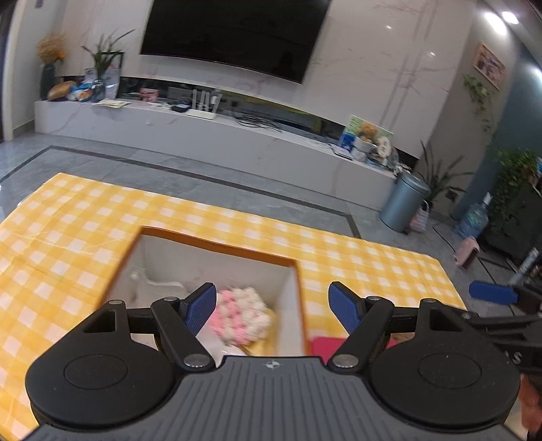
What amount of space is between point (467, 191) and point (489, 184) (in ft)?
1.140

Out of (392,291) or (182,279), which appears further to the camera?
(392,291)

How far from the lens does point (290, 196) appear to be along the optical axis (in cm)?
163.4

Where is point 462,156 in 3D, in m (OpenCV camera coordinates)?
(1.637, -0.602, 1.681)

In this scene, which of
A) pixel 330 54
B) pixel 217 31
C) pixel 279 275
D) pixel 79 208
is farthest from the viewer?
pixel 330 54

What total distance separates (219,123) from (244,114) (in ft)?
0.942

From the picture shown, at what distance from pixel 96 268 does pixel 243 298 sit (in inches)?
9.77

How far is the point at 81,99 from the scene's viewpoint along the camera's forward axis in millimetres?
1348

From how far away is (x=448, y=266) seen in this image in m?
1.553

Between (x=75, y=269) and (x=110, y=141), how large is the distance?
165.1 cm

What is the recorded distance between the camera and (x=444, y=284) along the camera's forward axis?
1.968 feet

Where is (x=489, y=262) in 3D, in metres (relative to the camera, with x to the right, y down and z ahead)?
(2.250, 0.372, 1.897)

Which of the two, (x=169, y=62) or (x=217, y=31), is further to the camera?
(x=169, y=62)

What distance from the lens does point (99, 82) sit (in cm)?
134.1

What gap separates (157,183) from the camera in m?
1.326

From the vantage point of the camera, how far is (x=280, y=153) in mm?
1635

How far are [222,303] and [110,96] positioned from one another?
199.4 centimetres

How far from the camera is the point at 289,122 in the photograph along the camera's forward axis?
5.785 ft

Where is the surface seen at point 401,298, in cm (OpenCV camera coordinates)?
(29.3, 16.1, 50.9)

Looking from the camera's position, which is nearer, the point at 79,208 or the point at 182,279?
the point at 182,279

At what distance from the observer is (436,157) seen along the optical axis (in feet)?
6.085

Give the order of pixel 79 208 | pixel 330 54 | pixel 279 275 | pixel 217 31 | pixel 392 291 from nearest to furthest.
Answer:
pixel 279 275, pixel 79 208, pixel 392 291, pixel 217 31, pixel 330 54

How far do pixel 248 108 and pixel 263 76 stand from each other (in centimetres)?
26.2
